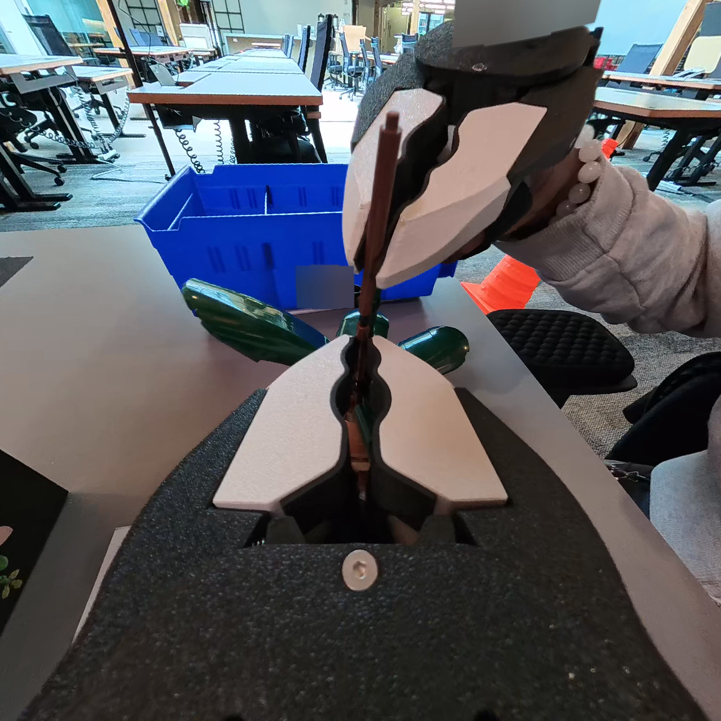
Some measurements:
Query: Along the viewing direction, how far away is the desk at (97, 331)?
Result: about 12.6in
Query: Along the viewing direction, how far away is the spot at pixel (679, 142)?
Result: about 67.2in
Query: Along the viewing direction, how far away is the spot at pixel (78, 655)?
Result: about 1.7in
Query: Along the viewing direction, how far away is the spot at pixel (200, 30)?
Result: about 190.2in
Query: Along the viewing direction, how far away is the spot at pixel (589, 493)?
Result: about 8.3in
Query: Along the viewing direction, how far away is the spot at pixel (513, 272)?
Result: about 50.4in
